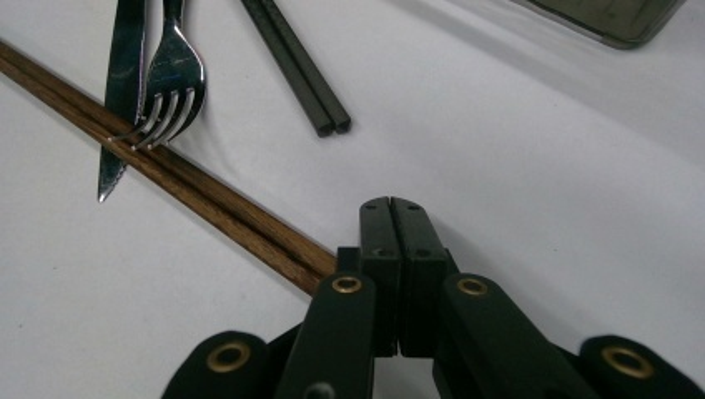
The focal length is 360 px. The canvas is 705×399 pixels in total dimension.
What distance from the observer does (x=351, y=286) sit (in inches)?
2.63

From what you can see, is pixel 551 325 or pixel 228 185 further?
pixel 228 185

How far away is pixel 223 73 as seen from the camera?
145mm

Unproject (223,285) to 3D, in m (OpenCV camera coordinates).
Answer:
(-0.039, 0.026, 0.111)

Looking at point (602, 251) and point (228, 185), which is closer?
point (602, 251)

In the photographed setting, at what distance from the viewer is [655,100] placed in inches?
4.98

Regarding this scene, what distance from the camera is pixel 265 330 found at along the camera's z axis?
0.089 m

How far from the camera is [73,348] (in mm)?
107

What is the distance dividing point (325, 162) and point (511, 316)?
80 mm

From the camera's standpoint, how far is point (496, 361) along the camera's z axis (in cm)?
5.2

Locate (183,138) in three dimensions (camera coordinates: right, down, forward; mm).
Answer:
(-62, -23, 134)

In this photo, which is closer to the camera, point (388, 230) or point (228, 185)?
point (388, 230)

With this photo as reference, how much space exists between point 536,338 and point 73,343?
0.411ft

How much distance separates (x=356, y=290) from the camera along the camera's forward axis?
6.5 cm

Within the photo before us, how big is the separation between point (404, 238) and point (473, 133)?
63mm

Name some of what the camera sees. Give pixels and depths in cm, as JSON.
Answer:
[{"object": "dark chopsticks", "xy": [296, 67], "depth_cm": 13.7}, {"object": "wooden chopsticks", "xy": [208, 206], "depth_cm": 12.1}, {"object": "fork", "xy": [172, 78], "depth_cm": 14.3}]

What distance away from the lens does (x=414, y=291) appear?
7.2 centimetres

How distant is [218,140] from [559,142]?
118mm
